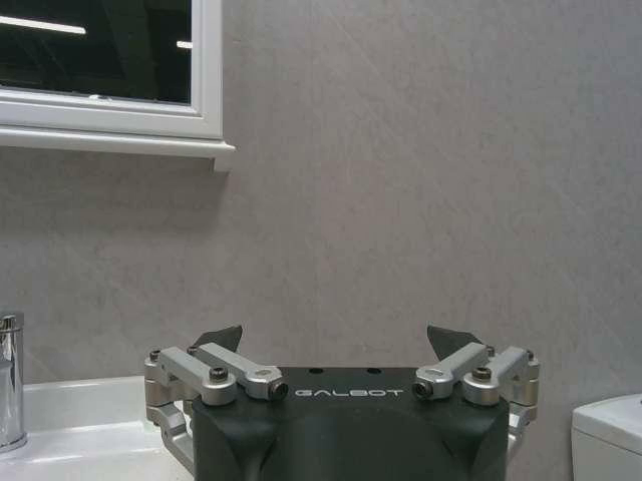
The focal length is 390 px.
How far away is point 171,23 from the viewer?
0.641 metres

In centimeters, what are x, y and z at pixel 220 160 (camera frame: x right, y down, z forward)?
(-16.2, -14.0, 66.8)

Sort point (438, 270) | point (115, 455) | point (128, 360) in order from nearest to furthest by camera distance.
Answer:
point (115, 455)
point (128, 360)
point (438, 270)

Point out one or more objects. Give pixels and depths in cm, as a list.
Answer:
- grey wall (420, 190): 83.6 cm

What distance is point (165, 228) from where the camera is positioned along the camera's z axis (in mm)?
690

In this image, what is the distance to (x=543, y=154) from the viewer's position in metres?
0.934

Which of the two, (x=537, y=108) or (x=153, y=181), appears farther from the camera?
(x=537, y=108)

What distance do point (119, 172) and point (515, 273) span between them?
33.19 inches

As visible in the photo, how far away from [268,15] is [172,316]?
604 mm

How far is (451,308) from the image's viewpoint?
2.746 feet

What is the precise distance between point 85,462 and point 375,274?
561mm

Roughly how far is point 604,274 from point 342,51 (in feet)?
2.706

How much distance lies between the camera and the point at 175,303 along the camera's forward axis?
27.03 inches

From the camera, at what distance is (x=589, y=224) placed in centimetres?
95.8

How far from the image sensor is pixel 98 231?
0.661 metres

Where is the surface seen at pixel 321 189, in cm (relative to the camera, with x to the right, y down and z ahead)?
(1.2, -10.5, 77.5)

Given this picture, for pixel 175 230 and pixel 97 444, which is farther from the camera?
pixel 175 230

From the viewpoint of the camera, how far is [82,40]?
1.986 ft
